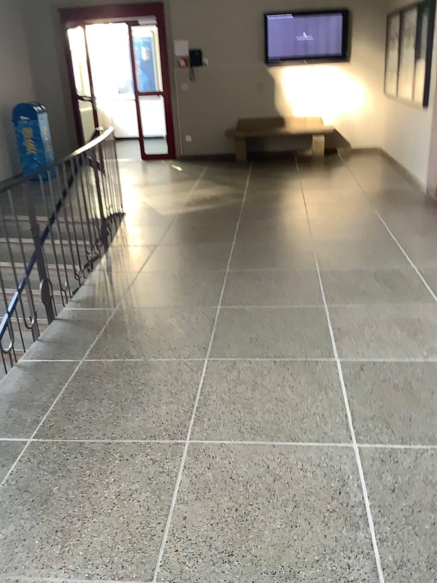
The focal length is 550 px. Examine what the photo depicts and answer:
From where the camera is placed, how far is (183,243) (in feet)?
15.8

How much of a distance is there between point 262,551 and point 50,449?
3.35ft

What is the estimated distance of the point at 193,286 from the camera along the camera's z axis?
3886 millimetres

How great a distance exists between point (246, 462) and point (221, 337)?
1.07 meters

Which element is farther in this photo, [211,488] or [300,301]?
[300,301]

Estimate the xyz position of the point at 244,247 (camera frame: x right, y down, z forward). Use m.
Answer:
(0.22, -0.37, 4.60)

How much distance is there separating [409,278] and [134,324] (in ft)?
6.27

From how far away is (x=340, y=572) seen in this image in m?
1.68

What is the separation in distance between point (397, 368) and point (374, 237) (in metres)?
2.15

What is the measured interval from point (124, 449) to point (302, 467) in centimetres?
74

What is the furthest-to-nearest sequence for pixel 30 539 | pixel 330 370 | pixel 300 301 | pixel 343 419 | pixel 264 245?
pixel 264 245 > pixel 300 301 > pixel 330 370 > pixel 343 419 > pixel 30 539

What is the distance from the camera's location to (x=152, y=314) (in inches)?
138

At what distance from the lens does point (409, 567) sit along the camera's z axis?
1.68 m

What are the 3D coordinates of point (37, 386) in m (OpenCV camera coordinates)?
(-0.92, 0.48, 2.78)

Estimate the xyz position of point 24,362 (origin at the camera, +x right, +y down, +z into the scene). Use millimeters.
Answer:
(-1055, 389, 2988)

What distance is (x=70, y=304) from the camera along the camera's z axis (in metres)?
3.67

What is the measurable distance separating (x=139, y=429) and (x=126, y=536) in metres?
0.59

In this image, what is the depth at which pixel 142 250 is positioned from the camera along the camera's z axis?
466cm

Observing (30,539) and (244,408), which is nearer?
(30,539)

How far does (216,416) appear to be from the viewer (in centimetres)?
246

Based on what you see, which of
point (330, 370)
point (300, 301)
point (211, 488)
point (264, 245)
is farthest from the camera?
point (264, 245)

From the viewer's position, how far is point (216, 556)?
1.76m
